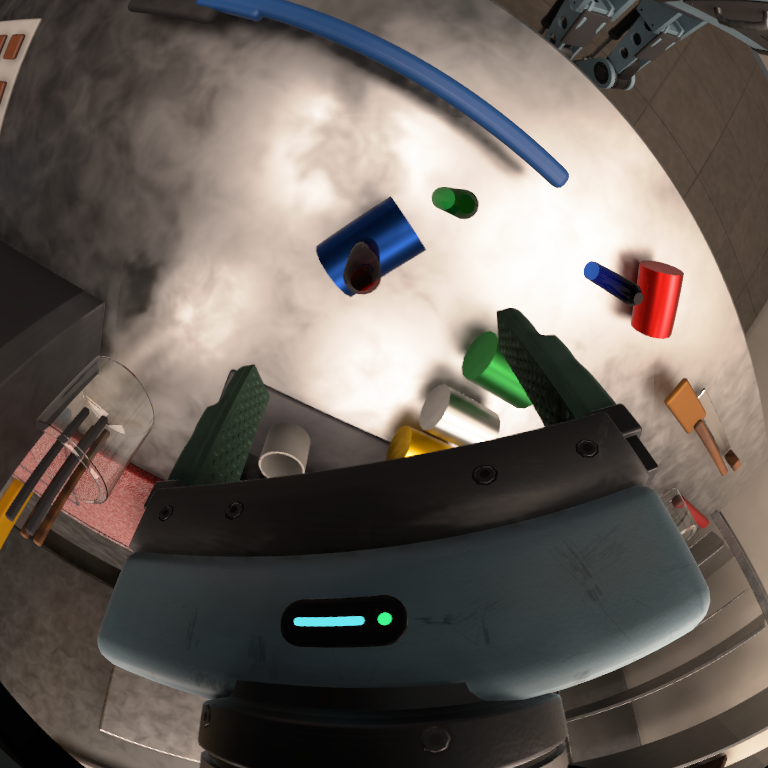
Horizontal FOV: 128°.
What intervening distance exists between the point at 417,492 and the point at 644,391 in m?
0.62

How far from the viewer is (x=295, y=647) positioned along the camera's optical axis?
38mm

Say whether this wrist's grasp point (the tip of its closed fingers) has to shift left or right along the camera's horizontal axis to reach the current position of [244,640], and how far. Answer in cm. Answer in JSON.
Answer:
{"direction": "left", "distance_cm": 1.8}

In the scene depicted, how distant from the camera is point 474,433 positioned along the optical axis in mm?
429

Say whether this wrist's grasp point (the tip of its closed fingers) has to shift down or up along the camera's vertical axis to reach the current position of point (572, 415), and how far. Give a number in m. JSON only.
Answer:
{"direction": "down", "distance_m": 0.021}

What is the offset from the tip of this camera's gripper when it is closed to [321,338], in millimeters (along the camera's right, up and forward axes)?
(-74, 44, 267)

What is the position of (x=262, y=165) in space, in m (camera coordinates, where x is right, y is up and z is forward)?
(-0.129, 0.233, 0.300)

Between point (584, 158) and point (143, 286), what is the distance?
0.57m

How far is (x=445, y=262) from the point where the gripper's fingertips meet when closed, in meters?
0.26

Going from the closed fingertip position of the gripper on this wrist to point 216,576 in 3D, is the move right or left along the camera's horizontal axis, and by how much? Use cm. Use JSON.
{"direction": "left", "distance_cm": 2.6}

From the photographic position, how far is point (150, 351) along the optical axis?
417 millimetres

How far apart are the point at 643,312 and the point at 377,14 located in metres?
0.48

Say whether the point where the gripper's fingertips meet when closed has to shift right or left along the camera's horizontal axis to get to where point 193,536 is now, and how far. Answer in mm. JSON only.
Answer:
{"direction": "left", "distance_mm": 36}

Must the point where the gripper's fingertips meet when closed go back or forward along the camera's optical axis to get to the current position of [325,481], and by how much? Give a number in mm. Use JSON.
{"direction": "back", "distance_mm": 86}

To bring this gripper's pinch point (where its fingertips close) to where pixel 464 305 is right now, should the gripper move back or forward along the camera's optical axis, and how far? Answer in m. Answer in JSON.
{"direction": "forward", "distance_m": 0.248}

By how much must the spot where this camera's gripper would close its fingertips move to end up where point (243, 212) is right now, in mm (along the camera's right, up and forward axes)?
(-152, 177, 175)

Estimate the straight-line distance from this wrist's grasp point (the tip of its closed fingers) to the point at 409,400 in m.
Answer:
0.33

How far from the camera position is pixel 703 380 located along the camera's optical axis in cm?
47.7

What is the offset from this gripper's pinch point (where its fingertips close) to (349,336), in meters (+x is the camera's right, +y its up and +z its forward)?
(-0.039, 0.046, 0.267)

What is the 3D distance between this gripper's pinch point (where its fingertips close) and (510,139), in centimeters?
25.9
